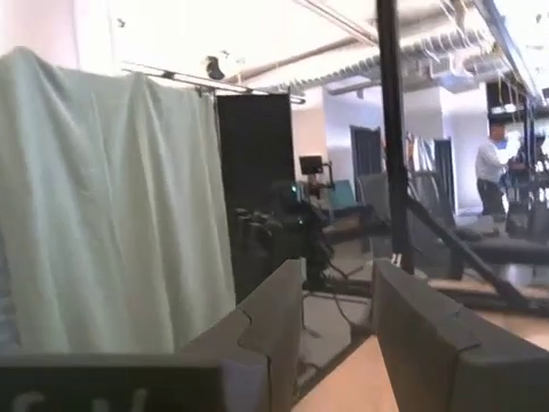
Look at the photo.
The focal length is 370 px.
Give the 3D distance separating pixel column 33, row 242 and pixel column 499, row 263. 1.81 m.
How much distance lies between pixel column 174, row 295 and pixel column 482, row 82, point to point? 4.41 m.
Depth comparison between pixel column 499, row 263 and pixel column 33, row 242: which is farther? Pixel column 33, row 242.
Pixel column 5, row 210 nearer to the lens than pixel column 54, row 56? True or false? True.
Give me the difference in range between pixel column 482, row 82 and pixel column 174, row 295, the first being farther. 2.25 m.
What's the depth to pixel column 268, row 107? 2.65 m.
